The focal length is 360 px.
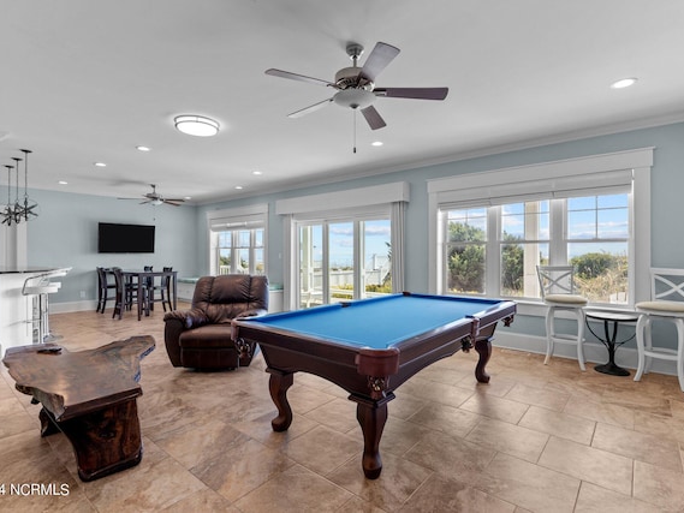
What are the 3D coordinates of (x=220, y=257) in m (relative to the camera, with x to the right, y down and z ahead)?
(-3.21, 0.03, 9.52)

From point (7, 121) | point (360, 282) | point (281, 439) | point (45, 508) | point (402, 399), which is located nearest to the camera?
point (45, 508)

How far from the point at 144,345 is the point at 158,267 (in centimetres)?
741

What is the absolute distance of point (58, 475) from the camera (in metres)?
2.06

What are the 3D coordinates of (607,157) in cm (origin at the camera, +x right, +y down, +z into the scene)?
(300, -111, 401)

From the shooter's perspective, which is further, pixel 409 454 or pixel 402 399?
pixel 402 399

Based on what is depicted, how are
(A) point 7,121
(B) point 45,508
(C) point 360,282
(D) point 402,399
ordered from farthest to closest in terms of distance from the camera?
(C) point 360,282, (A) point 7,121, (D) point 402,399, (B) point 45,508

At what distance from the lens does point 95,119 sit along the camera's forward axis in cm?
382

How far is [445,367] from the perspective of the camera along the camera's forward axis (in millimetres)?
3954

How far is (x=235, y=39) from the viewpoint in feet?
7.86

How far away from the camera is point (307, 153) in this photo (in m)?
5.13

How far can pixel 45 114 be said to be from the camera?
3693 millimetres

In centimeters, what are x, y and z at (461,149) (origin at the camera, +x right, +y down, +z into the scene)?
(163, -146, 488)

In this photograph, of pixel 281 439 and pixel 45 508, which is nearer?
pixel 45 508

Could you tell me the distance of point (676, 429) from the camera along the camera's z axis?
8.30 ft

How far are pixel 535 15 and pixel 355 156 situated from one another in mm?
3314

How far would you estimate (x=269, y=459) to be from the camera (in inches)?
86.6

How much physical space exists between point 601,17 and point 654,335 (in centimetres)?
333

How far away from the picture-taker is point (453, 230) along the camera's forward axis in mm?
5340

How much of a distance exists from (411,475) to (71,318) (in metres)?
7.61

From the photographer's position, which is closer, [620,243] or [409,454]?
[409,454]

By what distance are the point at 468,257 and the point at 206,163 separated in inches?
170

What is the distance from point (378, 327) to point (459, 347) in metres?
0.65
